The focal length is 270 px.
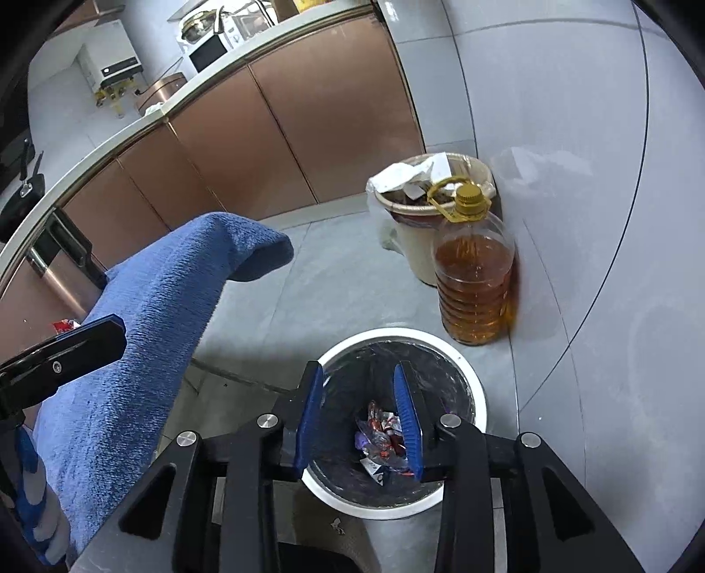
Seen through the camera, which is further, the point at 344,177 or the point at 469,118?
the point at 344,177

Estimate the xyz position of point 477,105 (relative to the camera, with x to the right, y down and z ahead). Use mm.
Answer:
(259, -419, 434)

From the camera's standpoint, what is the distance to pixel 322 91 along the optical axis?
0.66 metres

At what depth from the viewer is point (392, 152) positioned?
818mm

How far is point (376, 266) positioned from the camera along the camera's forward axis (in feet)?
2.74

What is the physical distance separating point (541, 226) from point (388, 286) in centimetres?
51.3

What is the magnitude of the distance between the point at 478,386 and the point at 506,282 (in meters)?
0.23

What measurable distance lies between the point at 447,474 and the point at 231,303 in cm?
103.5

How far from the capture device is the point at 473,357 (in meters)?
0.56

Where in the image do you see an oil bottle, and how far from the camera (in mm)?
(474, 273), 441 mm

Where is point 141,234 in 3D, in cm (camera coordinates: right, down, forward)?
(-74.9, -22.7, 69.9)

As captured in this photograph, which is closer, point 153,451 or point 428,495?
point 153,451

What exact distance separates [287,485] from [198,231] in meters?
0.53

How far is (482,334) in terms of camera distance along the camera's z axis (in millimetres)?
539

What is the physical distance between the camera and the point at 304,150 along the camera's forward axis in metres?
0.84

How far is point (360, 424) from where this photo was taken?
0.43 metres

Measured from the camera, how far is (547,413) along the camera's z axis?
0.28m

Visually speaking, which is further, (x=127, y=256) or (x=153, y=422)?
(x=127, y=256)
